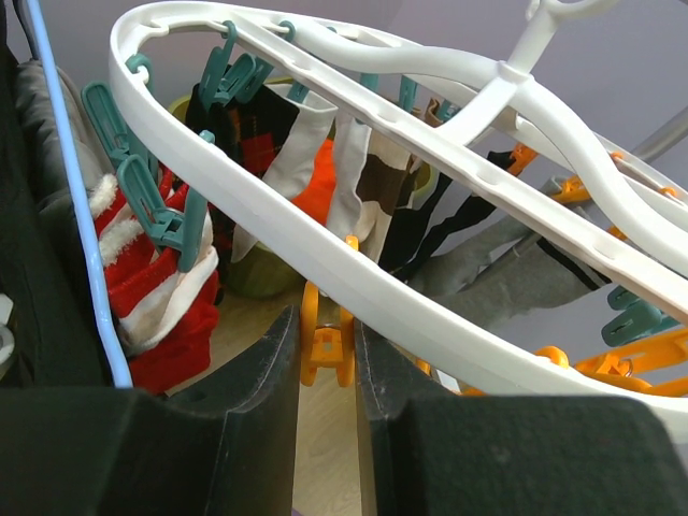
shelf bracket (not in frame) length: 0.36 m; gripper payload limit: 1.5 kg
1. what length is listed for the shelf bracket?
0.36 m
2. How far back from the lens is the teal clip at x=161, y=210? (in cm)
20.4 cm.
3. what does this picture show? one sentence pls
A gripper reaching up to a peg on a white hanging laundry dryer with socks and other fabric pieces clipped to it.
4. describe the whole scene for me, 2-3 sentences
A white plastic hanging dryer with teal and orange pegs fills the upper part of the view, with socks and other small fabric items hanging from it. Two dark gripper fingers reach up from the bottom to an orange peg on the near edge of the frame. A light blue rod or cord runs down the left side, next to dark fabric.
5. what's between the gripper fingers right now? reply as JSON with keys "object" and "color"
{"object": "clothespin", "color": "orange"}
6. Tell me the depth offset from the orange clip at x=326, y=345 to the spot at x=412, y=234. (in cm)
41.6 cm.
